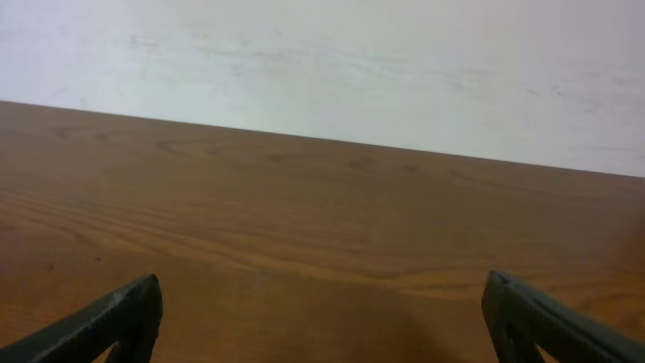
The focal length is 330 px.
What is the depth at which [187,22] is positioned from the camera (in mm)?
545

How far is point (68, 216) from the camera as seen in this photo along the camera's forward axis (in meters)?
0.37

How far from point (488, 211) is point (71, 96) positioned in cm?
78.7

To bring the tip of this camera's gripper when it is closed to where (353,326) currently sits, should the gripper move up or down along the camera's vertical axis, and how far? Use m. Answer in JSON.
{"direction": "down", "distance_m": 0.089}

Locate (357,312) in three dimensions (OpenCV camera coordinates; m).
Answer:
(0.033, 0.117, 0.290)

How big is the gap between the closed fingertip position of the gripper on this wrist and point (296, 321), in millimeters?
202

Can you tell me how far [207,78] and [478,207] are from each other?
495 millimetres

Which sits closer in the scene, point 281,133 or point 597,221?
point 597,221

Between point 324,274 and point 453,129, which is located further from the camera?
point 453,129

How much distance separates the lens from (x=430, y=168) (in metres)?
0.54

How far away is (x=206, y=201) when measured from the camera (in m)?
0.42

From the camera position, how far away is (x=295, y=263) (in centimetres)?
33.4

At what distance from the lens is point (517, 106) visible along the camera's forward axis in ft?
1.72

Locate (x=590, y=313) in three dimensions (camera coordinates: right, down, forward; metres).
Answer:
(0.255, 0.125, 0.306)

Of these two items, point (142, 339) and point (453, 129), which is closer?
point (142, 339)

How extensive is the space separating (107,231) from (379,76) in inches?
17.34

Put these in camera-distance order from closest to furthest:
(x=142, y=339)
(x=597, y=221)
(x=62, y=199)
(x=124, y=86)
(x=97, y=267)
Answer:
1. (x=142, y=339)
2. (x=97, y=267)
3. (x=62, y=199)
4. (x=597, y=221)
5. (x=124, y=86)

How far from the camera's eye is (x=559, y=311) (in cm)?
6.9

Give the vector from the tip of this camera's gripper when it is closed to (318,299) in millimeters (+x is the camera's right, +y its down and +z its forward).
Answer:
(0, 74, 203)

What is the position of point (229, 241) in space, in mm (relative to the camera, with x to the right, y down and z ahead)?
(-98, 67, 356)

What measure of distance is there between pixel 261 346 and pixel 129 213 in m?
0.24

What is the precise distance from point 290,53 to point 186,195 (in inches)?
11.25

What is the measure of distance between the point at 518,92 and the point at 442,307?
38.9cm

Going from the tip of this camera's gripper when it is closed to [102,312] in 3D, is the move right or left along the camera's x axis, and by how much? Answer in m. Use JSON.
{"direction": "left", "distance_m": 0.048}

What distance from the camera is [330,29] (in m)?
0.52

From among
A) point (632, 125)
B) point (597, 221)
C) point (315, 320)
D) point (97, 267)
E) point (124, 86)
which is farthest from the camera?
point (124, 86)

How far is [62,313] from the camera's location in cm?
26.7
